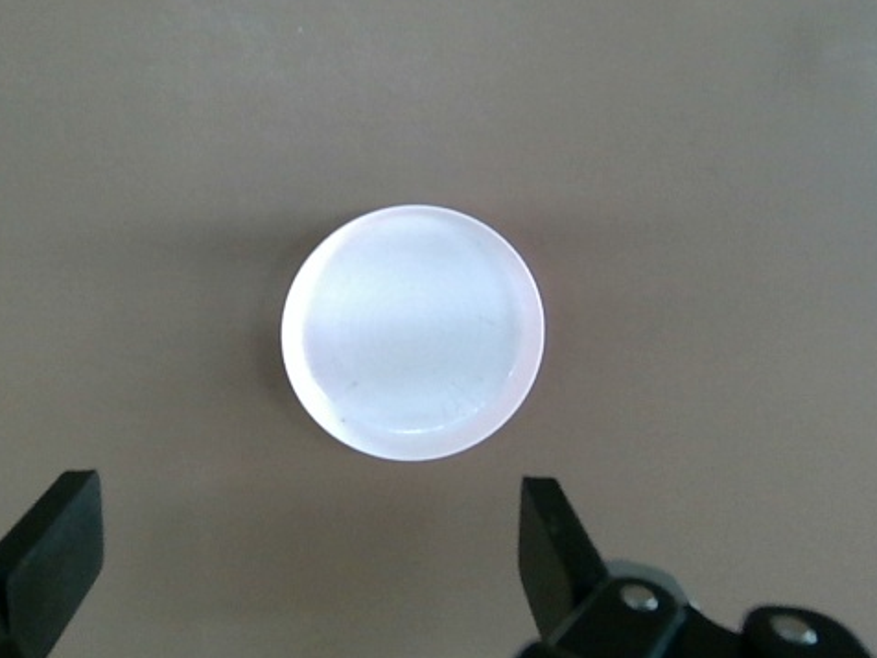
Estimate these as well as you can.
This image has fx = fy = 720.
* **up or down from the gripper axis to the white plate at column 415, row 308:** down
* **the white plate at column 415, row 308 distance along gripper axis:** 34.9cm
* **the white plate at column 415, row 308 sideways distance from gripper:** right by 5.1cm
